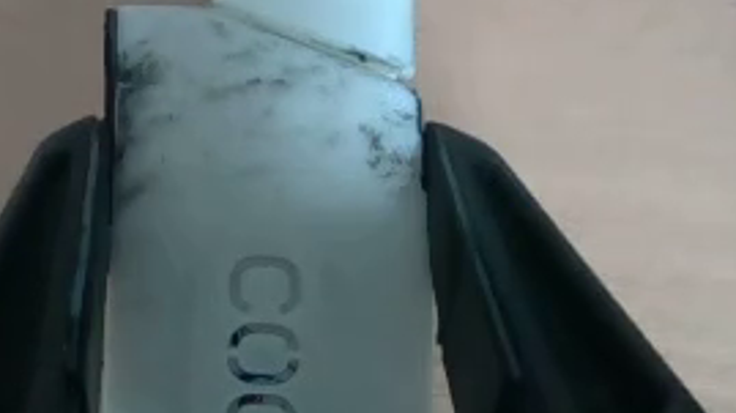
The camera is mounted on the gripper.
[INFO] the spot at pixel (47, 203) camera distance (mm): 106
[INFO] the spot at pixel (313, 255) camera distance (mm): 119
[INFO] the spot at pixel (351, 116) camera distance (mm): 125
[INFO] the spot at pixel (266, 181) camera distance (mm): 120
